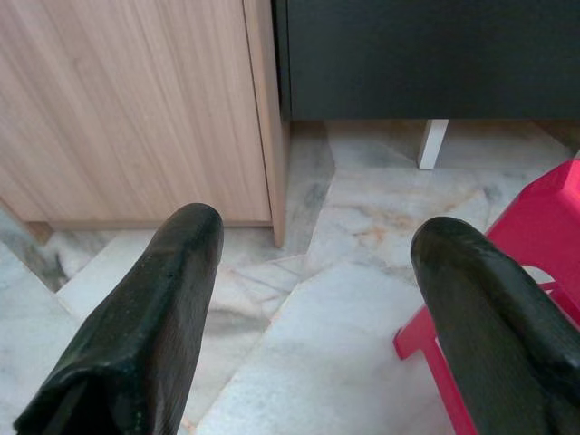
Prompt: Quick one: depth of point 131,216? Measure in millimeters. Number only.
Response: 782

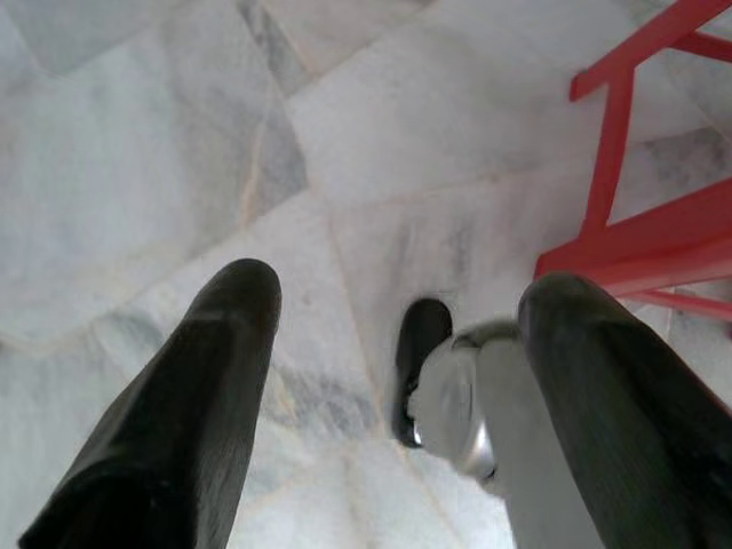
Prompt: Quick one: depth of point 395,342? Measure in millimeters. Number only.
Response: 639

